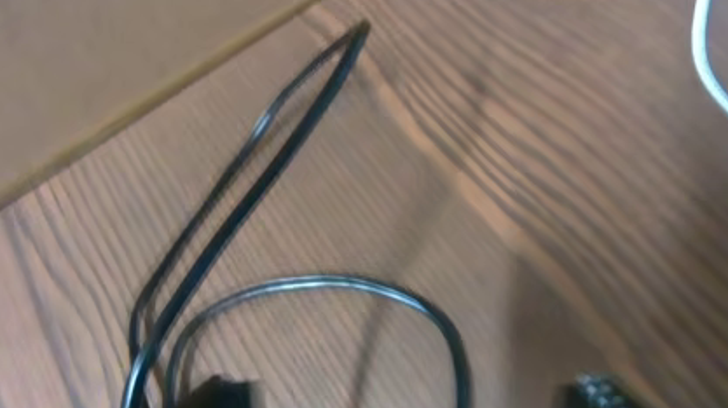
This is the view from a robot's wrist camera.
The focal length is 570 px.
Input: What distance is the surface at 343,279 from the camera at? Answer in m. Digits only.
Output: 0.248
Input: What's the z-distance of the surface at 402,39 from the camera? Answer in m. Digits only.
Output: 0.304
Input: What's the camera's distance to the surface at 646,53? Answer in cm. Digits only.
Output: 26.5
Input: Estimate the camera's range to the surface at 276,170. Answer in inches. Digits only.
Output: 11.2
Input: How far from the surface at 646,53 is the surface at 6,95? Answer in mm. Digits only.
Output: 303
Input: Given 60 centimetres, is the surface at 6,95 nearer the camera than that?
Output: Yes.
